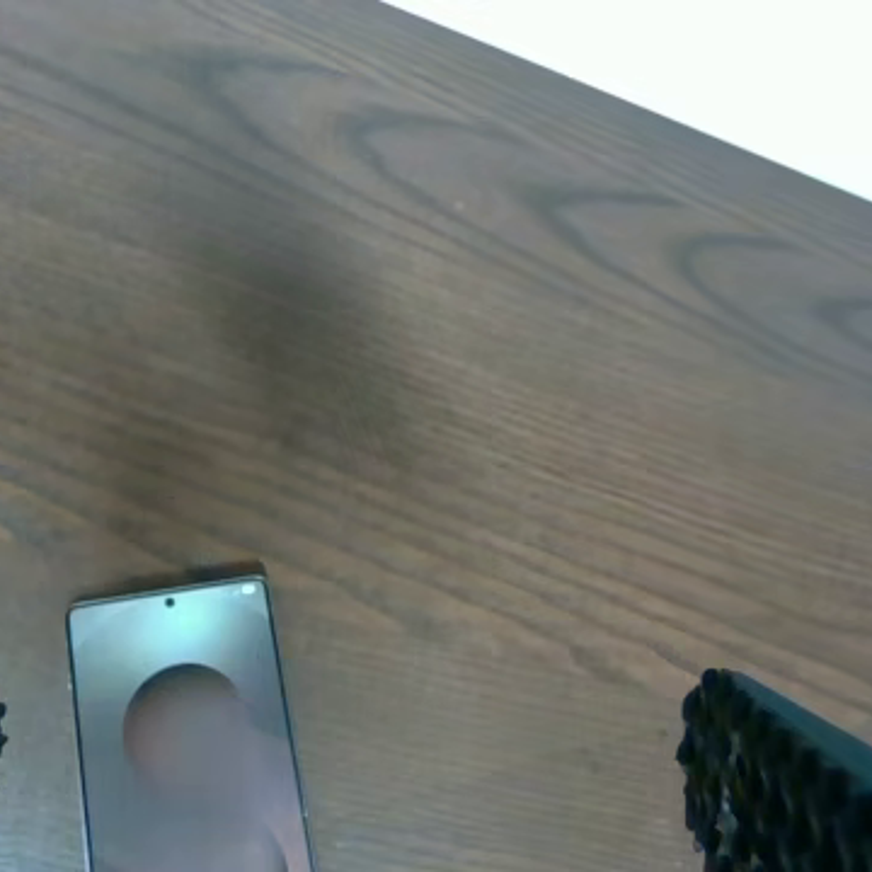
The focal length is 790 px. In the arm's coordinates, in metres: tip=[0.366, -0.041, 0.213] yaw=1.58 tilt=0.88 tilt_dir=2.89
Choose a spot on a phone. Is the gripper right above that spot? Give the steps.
Phone: at (187, 766)
Where the gripper would land: (161, 740)
Offset right in the image ≈ 0.010 m
Offset up in the image ≈ -0.008 m
Image right, in the arm's axes = (cos(yaw), sin(yaw)) = (cos(1.58), sin(1.58)) = (-0.009, 1.000)
Image up, in the arm's axes = (-sin(yaw), cos(yaw)) = (-1.000, -0.009)
Move = offset right × image right + offset up × image up = 0.010 × (-0.009, 1.000) + (-0.008) × (-1.000, -0.009) = (0.008, 0.010) m
New position = tip + move = (0.366, -0.041) + (0.008, 0.010) = (0.374, -0.031) m
Length of the move = √(0.008² + 0.010²) = 0.013 m
Lined up (within 0.02 m)? 0.013 < 0.02, so yes
